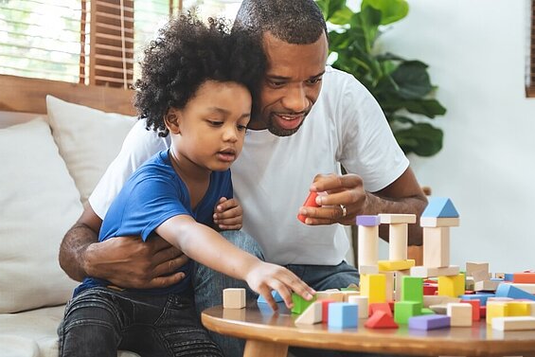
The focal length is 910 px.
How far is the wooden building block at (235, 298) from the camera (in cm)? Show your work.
Opposite edges: (222, 298), (246, 298)
Actual size ~ 3.3 cm
Size in pixels = 246 - 222 = 24 px
Distance = focal length * actual size / size in pixels = 910 * 3.3 / 24 = 125.1 cm
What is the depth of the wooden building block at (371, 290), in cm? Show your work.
Opposite edges: (372, 274), (372, 303)
Actual size ~ 3.9 cm
Size in pixels = 303 - 274 = 29 px
Distance = focal length * actual size / size in pixels = 910 * 3.9 / 29 = 122.4 cm
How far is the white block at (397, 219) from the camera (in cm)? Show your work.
Opposite edges: (378, 218), (416, 218)
Actual size ~ 5.4 cm
Size in pixels = 416 - 378 = 38 px
Distance = focal length * actual size / size in pixels = 910 * 5.4 / 38 = 129.3 cm
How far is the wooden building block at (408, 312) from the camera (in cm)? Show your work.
Opposite edges: (393, 313), (421, 313)
Actual size ~ 3.4 cm
Size in pixels = 421 - 393 = 28 px
Distance = focal length * actual size / size in pixels = 910 * 3.4 / 28 = 110.5 cm
